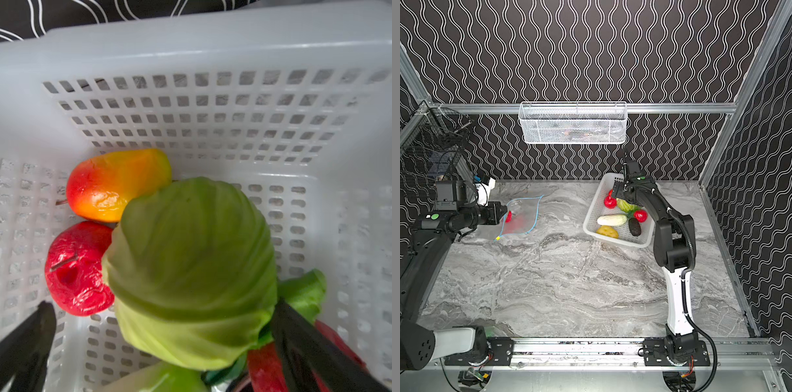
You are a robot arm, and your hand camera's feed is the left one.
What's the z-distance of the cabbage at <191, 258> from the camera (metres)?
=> around 0.099 m
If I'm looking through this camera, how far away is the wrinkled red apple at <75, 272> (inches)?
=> around 5.7 in
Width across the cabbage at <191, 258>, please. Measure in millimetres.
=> around 85 mm
